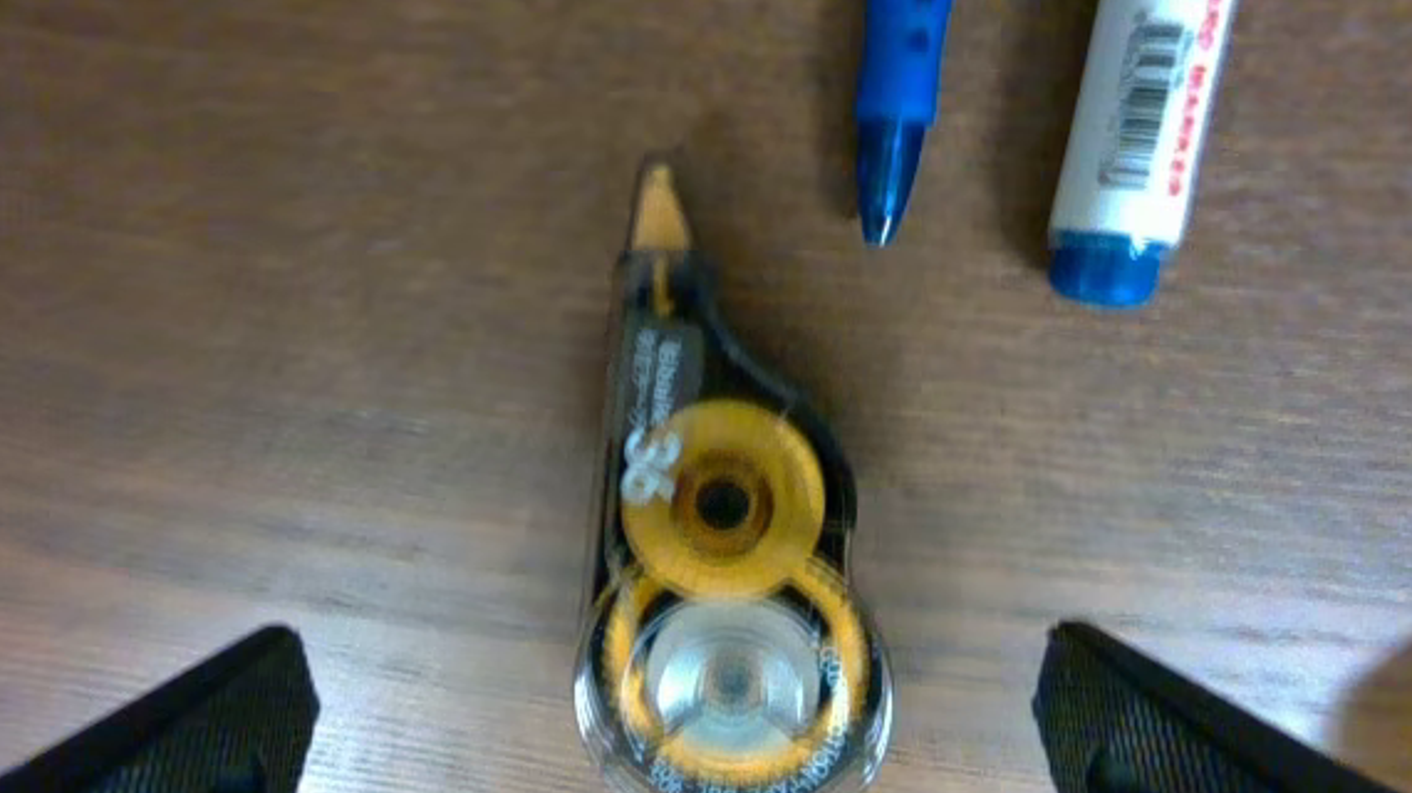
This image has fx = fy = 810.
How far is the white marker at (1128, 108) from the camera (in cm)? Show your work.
True span ≈ 1.5 cm
Edges: (1081, 98), (1204, 126)
Apparent span = √((1204 − 1081)² + (126 − 98)²) = 126 px
Distance from the camera = focal length × true span / apparent span = 810 × 1.5 / 126 = 9.6 cm
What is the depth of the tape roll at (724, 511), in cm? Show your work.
True span ≈ 2.9 cm
Edges: (623, 499), (823, 499)
Apparent span = 823 − 623 = 200 px
Distance from the camera = focal length × true span / apparent span = 810 × 2.9 / 200 = 11.7 cm
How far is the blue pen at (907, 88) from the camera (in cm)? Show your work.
True span ≈ 1.0 cm
Edges: (861, 85), (938, 91)
Apparent span = √((938 − 861)² + (91 − 85)²) = 77 px
Distance from the camera = focal length × true span / apparent span = 810 × 1.0 / 77 = 10.5 cm
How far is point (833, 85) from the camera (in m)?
0.120
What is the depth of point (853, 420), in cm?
12.6
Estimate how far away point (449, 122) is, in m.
0.127
